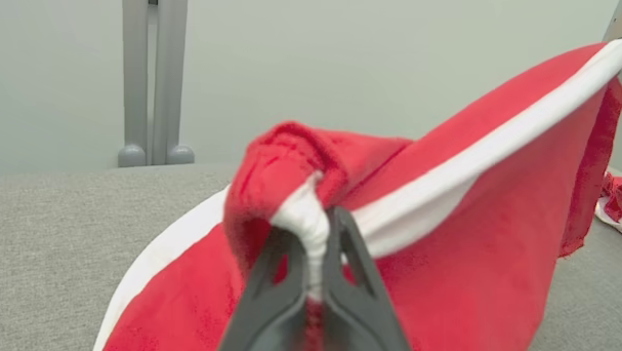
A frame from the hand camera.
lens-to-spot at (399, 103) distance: 934 mm.
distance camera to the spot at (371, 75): 875 mm.
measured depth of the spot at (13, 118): 645 mm.
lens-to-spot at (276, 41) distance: 761 mm.
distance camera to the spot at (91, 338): 247 mm.
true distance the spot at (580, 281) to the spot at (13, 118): 670 mm.
